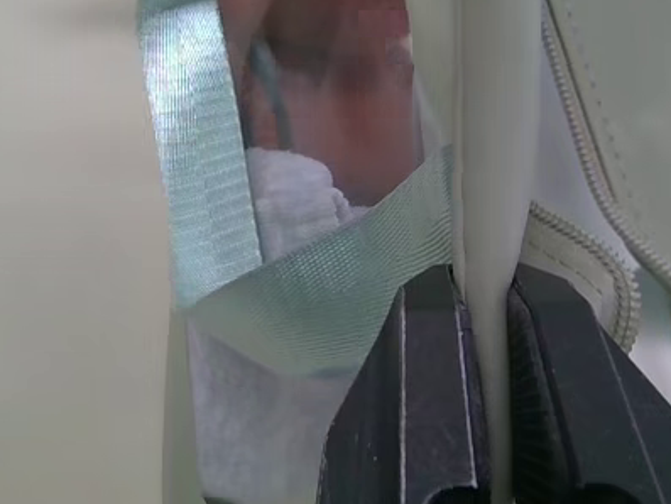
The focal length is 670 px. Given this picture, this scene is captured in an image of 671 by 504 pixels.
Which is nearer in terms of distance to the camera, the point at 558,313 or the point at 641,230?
the point at 558,313

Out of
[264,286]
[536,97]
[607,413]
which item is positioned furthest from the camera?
[264,286]

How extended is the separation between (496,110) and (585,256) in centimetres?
2.8

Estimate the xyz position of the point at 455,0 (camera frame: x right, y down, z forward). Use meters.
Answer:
(0.018, -0.038, 0.099)

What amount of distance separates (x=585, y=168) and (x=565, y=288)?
0.040m

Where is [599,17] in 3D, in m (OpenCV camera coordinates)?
(0.050, -0.044, 0.121)

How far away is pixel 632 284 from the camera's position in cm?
9.8

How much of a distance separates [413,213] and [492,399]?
0.037 meters

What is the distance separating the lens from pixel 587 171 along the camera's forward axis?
10.8 centimetres

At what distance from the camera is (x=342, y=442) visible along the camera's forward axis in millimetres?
64

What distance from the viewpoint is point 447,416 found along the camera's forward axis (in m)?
0.061

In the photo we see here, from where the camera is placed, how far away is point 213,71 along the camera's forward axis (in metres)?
0.182

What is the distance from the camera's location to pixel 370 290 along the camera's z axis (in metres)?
0.118

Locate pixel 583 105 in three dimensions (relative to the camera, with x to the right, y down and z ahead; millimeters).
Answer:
(44, -26, 114)

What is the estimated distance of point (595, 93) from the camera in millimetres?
115

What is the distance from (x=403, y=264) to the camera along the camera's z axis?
10.9cm

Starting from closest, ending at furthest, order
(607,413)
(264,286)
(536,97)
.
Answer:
(607,413) < (536,97) < (264,286)

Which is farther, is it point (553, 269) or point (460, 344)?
point (553, 269)

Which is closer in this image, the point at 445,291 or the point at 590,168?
the point at 445,291

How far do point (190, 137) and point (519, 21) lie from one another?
0.108 m

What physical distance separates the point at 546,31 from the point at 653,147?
0.029 m

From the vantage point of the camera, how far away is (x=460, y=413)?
0.203 feet

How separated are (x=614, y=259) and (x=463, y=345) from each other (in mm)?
45
